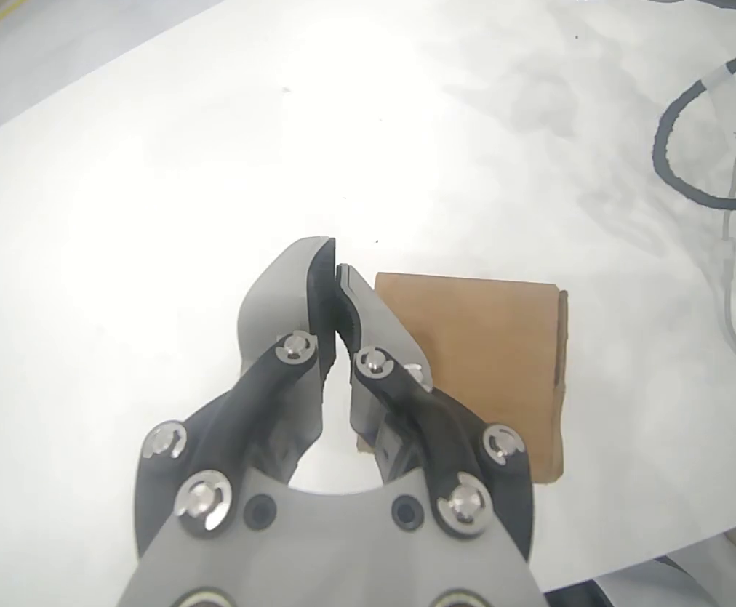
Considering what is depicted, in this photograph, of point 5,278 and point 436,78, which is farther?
point 5,278

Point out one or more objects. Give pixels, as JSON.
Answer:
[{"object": "flat carton", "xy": [490, 368]}]

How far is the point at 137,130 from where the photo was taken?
342mm

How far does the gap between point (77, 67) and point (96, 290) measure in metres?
2.124

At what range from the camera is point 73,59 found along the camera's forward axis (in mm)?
1541

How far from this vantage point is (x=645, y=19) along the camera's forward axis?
26.4cm

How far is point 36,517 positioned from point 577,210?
1.588 ft

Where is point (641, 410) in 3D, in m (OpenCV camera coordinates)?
(0.158, 0.062, 0.211)

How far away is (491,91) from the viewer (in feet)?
0.896

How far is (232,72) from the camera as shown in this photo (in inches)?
13.19

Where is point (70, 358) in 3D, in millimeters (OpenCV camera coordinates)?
(-269, 51, 291)

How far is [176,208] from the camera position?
30.6cm

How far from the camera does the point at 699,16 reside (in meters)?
0.256

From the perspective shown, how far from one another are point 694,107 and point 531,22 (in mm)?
146

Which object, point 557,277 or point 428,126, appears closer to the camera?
point 557,277

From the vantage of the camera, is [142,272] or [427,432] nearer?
[427,432]

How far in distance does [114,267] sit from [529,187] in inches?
14.28

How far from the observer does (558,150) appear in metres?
0.253
